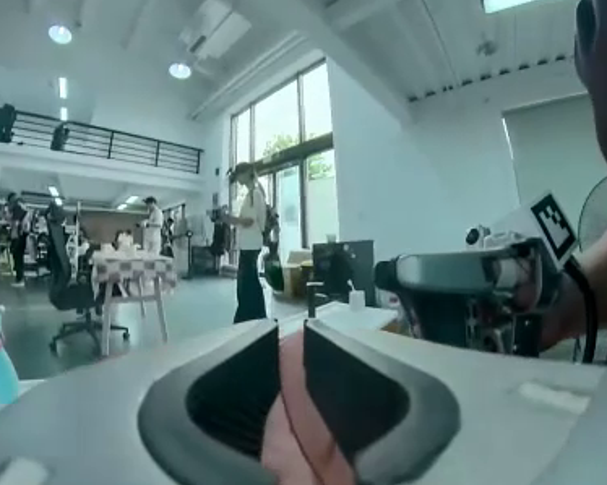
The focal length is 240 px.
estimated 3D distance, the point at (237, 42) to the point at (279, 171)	3.04 metres
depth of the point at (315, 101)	4.31 metres
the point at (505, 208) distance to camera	2.39 metres
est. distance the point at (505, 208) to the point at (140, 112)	7.86 metres
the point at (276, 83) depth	4.85 metres
